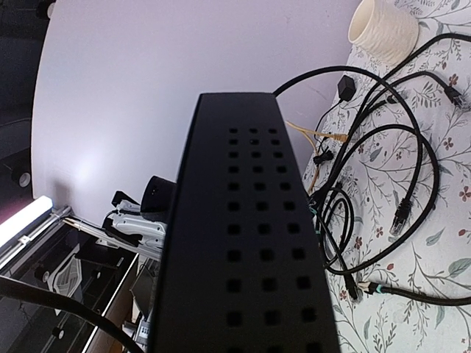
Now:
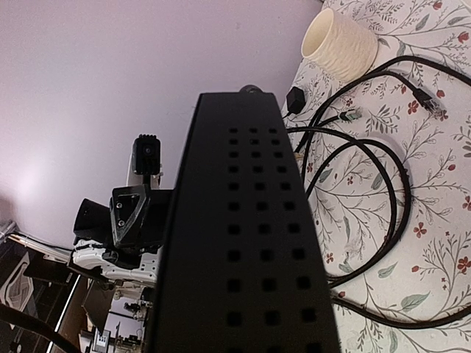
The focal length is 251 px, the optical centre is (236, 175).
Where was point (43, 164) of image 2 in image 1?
[102, 151]
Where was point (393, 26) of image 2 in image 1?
[431, 9]
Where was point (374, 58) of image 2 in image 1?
[416, 40]
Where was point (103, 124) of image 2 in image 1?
[161, 114]
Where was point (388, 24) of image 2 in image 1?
[426, 8]
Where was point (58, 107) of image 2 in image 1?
[117, 97]
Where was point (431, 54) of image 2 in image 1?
[466, 30]
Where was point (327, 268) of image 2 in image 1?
[377, 243]
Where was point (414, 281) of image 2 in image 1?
[461, 245]
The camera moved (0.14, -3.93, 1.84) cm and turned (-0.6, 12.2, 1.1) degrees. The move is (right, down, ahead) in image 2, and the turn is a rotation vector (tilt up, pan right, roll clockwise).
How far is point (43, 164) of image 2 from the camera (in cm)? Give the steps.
In image 1: (102, 151)
Lens distortion: too large to triangulate
Estimated depth ≈ 59.6 cm
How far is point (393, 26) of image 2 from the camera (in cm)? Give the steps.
In image 1: (431, 9)
Lens distortion: too large to triangulate
Estimated depth ≈ 27.1 cm
